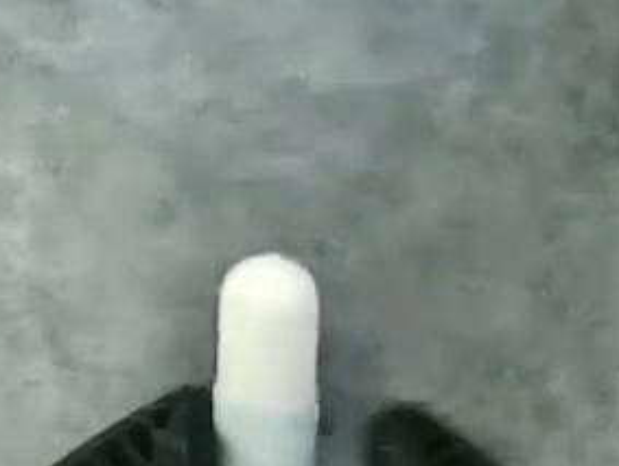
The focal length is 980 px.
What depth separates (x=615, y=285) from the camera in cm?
11.3

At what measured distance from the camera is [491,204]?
11.0 centimetres

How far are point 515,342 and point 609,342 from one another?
1.1 cm

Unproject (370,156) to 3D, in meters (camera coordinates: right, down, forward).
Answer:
(0.007, -0.008, 0.109)

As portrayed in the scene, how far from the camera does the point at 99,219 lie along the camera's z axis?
0.111 metres

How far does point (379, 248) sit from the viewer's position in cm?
11.2

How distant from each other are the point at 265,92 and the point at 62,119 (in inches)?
0.89

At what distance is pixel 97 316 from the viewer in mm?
114

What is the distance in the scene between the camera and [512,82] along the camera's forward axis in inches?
4.22

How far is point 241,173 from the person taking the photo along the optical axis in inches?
4.32

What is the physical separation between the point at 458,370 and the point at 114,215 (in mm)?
44

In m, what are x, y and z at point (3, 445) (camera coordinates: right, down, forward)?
(-0.037, 0.025, 0.118)

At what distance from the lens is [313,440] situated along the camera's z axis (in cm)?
11.3

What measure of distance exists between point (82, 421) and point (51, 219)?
0.97 inches
